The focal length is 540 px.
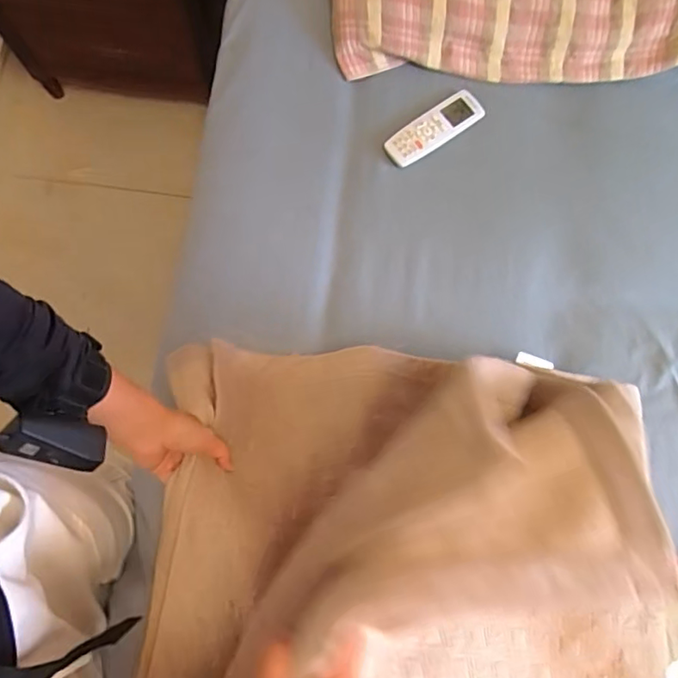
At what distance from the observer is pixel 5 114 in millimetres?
1309

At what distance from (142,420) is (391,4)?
651mm

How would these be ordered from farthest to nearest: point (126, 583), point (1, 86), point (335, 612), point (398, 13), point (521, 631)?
point (1, 86), point (398, 13), point (126, 583), point (521, 631), point (335, 612)

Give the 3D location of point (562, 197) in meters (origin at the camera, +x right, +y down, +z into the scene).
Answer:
(0.324, -0.205, 0.789)

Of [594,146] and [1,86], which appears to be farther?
[1,86]

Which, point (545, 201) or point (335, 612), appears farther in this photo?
point (545, 201)

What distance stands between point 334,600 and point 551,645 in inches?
14.89

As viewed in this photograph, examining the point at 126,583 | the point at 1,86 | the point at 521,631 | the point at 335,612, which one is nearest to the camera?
the point at 335,612

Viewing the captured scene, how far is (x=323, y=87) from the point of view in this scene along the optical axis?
0.821m

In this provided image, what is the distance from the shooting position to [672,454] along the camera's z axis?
713 mm

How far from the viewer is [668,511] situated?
2.295ft

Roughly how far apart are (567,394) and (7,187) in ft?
4.426

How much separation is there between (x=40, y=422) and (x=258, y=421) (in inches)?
11.39

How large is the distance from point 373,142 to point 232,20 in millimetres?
298

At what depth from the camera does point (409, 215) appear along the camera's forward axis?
78.2cm

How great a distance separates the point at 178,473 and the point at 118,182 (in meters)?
1.037

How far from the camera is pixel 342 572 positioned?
0.374 metres

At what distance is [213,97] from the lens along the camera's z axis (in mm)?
853

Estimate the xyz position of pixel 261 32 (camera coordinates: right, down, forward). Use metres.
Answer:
(-0.117, -0.466, 0.826)

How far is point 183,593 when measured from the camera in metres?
0.566

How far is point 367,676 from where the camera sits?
43.5 centimetres

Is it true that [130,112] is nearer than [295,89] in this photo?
No

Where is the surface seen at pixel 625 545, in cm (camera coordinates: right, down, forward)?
(19.7, 14.2, 37.4)
